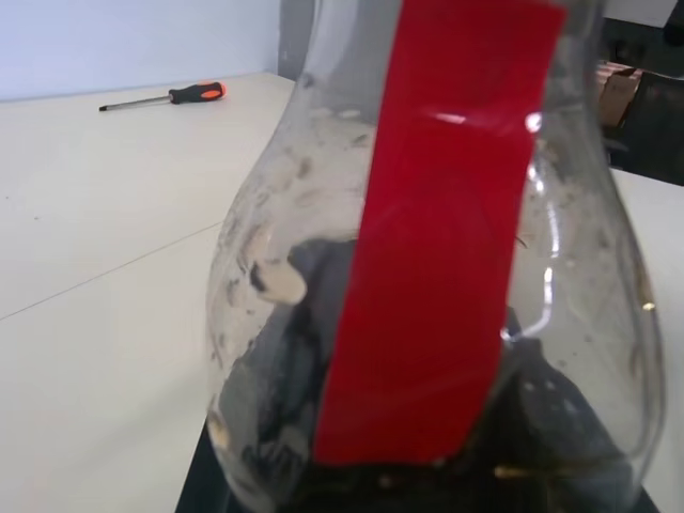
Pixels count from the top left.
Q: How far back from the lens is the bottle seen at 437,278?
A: 6.5 centimeters
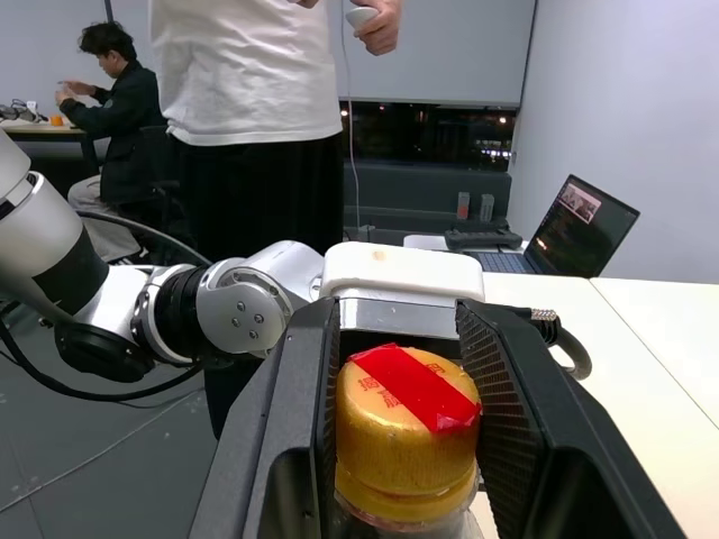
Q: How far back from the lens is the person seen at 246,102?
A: 82.3 centimeters
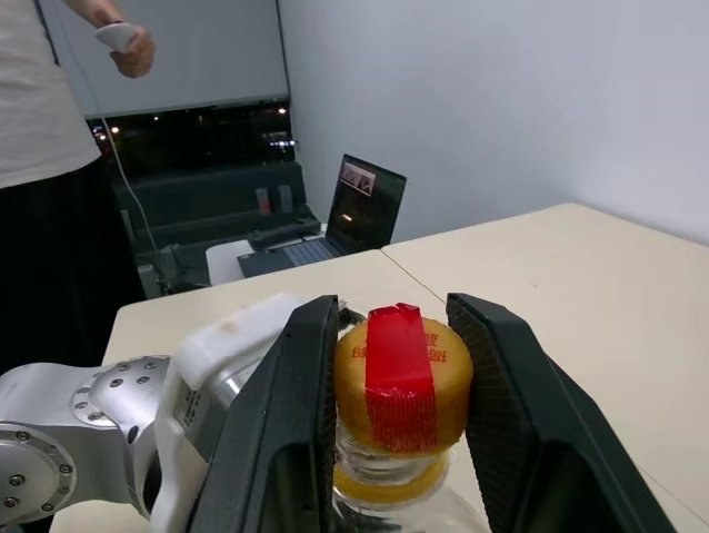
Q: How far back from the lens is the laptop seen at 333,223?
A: 101.7 centimeters
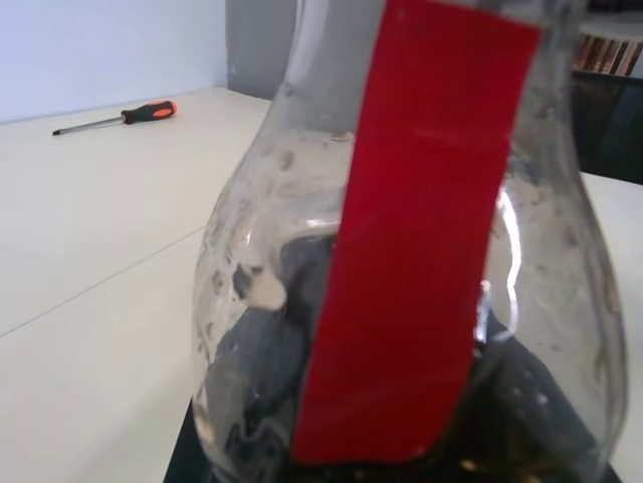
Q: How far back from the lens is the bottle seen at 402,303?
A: 6.5 centimeters
